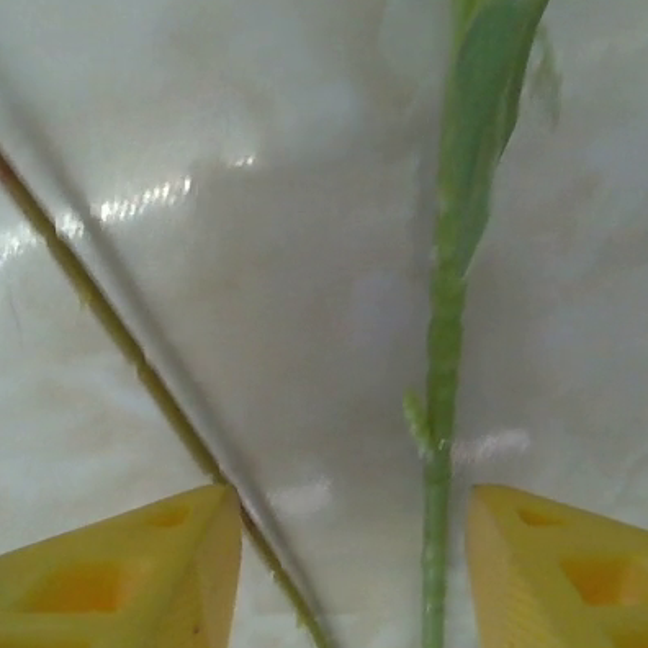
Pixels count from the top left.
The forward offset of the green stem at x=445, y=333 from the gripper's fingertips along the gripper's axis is 2.8 centimeters.
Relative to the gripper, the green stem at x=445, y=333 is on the right.
